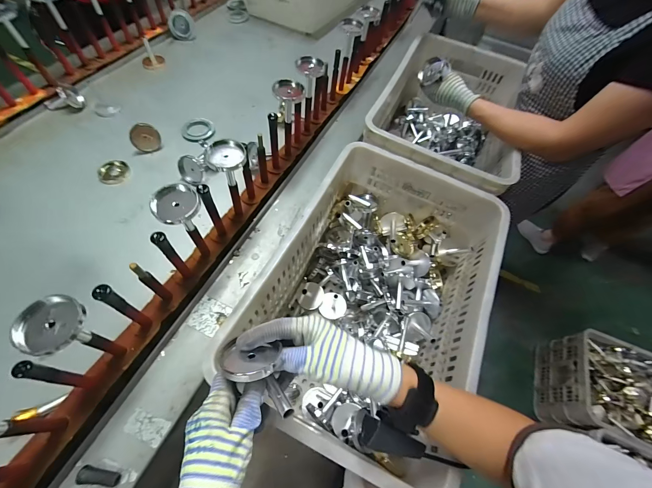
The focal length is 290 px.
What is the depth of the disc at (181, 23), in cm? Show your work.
Edge pixels: (181, 9), (181, 40)
True span ~ 10.8 cm
Apparent span = 40 - 9 = 31 px
Depth = focal length * true span / apparent span = 290 * 10.8 / 31 = 101.0 cm
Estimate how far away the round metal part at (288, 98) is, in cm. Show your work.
Edge pixels: (288, 79), (288, 123)
True span ~ 9.2 cm
Apparent span = 123 - 79 = 44 px
Depth = focal length * true span / apparent span = 290 * 9.2 / 44 = 60.6 cm
